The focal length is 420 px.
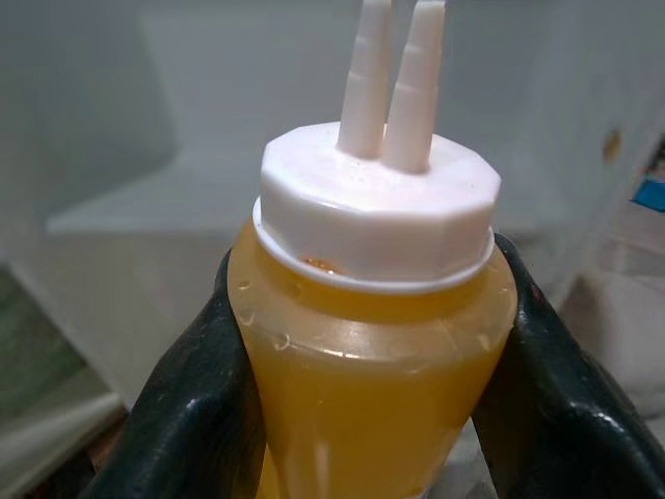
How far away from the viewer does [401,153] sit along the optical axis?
6.1cm

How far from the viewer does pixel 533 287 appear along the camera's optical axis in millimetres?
68

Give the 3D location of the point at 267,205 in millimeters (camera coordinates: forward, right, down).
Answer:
(61, -9, -6)

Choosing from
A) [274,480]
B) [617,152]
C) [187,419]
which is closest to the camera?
[187,419]

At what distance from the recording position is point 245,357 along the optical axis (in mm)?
59

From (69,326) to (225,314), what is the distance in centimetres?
30.8

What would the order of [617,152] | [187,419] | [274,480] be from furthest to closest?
[617,152] > [274,480] > [187,419]

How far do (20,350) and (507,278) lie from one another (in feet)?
2.086

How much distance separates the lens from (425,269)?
5.7 centimetres

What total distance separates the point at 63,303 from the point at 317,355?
31.0 centimetres

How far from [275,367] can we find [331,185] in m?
0.026

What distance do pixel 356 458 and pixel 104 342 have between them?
0.343 m

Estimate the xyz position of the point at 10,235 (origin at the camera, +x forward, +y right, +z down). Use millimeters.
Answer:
(250, -194, -7)

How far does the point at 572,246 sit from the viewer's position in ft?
0.756

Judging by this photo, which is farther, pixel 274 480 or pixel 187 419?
pixel 274 480

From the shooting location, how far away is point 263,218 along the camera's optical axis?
6.3cm

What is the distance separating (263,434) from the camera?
0.223 feet

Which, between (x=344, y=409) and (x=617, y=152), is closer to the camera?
(x=344, y=409)

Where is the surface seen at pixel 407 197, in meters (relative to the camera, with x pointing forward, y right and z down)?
(0.056, 0.010, -0.007)

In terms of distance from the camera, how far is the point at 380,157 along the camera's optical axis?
6.4 cm

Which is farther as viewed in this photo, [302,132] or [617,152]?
[617,152]

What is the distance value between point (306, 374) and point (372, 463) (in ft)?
0.075

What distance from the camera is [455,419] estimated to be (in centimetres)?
6.7
